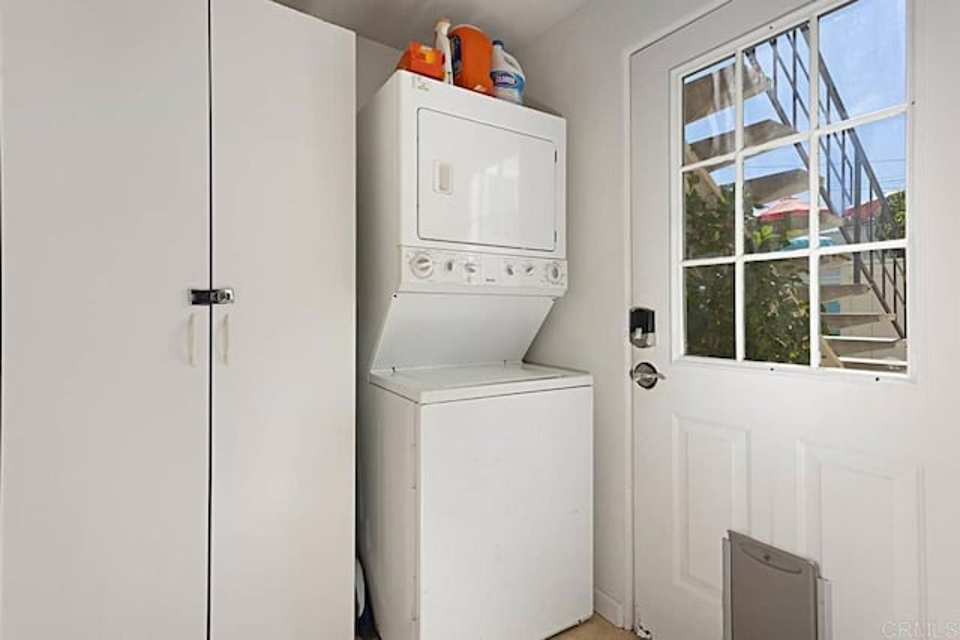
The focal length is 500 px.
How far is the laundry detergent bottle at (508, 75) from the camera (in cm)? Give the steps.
Endpoints: (500, 40), (500, 98)
Real size ≈ 22.8 cm
Size in the image = 98 - 40 = 58 px
Depth = focal length · real size / size in the image = 500 · 22.8 / 58 = 196.6 cm
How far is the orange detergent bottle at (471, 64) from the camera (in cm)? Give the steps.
Endpoints: (469, 25), (471, 90)
Real size ≈ 24.7 cm
Size in the image = √((471 - 469)² + (90 - 25)²) = 65 px
Depth = focal length · real size / size in the image = 500 · 24.7 / 65 = 190.0 cm
